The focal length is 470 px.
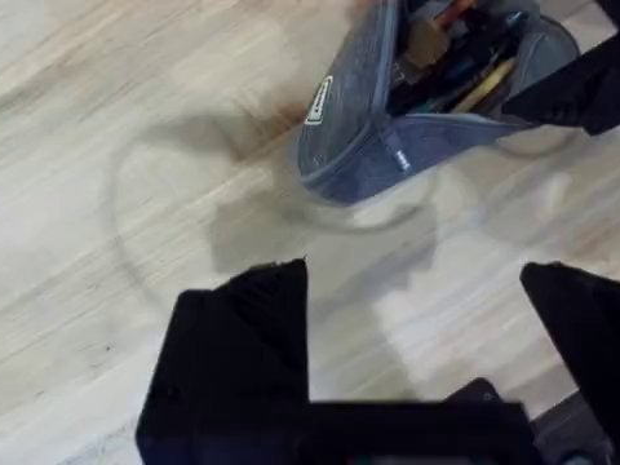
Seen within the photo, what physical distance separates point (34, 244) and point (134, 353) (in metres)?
0.12

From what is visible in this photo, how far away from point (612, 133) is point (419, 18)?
217 millimetres

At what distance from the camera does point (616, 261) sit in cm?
45.0

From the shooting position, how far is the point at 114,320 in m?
0.40

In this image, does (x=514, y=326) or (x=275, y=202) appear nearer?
(x=275, y=202)

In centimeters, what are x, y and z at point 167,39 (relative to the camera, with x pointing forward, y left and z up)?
(37.5, 11.3, 15.3)

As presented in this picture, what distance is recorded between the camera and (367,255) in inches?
16.46

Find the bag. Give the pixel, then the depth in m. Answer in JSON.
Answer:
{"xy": [404, 120], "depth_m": 0.315}

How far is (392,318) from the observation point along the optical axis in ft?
1.41

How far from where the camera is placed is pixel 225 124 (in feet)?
1.28

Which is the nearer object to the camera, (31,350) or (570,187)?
(31,350)

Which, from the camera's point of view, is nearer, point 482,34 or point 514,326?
point 482,34

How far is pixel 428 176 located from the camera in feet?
1.37

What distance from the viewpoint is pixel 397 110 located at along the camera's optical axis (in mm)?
368

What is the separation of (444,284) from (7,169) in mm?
381

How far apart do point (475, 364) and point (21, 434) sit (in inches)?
16.09

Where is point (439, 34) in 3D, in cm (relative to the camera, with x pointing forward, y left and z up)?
(37.1, -10.2, 15.5)

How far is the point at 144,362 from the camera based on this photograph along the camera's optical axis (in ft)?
1.33
